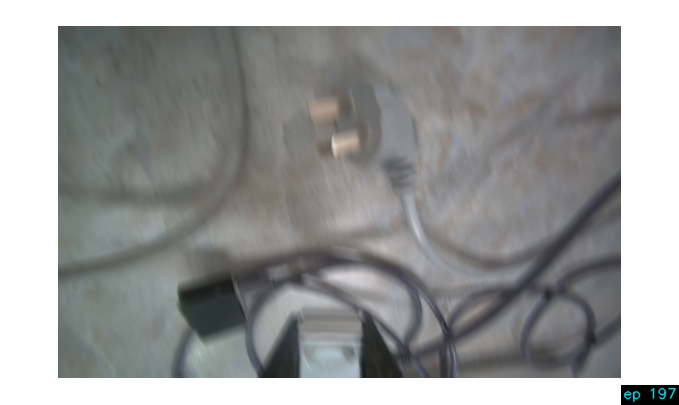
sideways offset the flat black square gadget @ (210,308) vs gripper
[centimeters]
6.7 cm to the left
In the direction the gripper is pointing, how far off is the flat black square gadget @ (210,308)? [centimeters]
About 1.3 cm
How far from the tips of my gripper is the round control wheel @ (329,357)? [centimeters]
About 1.8 cm
